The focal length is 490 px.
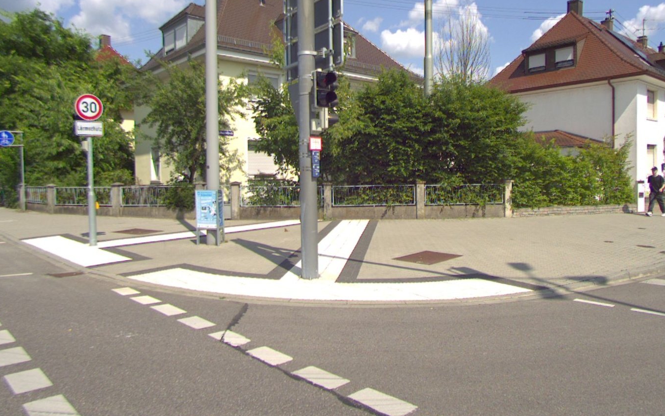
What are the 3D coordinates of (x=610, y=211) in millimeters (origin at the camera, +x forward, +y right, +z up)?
(17486, 10014, -126)

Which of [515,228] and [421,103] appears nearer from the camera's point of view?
[515,228]

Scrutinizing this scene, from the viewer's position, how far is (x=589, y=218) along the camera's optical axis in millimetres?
15595

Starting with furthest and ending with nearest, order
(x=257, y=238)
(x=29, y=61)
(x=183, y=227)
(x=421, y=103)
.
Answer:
(x=29, y=61)
(x=421, y=103)
(x=183, y=227)
(x=257, y=238)

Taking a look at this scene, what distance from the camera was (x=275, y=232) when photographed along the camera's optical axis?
43.1ft

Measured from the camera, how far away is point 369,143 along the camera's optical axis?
1554 centimetres

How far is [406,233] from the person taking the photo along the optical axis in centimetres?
1261

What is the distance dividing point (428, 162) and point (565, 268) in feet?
28.7

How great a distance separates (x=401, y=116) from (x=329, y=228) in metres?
4.69

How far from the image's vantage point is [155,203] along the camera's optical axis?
1863 cm

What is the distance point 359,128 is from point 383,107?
1035 mm

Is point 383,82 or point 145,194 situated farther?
point 145,194

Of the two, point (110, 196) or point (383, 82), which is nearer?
point (383, 82)

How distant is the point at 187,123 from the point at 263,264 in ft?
30.7

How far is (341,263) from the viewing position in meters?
8.91

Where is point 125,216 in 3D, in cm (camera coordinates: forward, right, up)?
(1752, -734, -27)

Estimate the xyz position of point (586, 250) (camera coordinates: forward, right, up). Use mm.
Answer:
(9940, 5164, -831)

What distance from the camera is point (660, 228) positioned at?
13.3 meters

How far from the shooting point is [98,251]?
1074 cm

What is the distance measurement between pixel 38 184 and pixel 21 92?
648 centimetres

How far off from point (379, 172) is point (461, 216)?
3107 mm

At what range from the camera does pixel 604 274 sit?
7.91m

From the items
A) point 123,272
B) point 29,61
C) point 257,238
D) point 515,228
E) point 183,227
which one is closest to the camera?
point 123,272
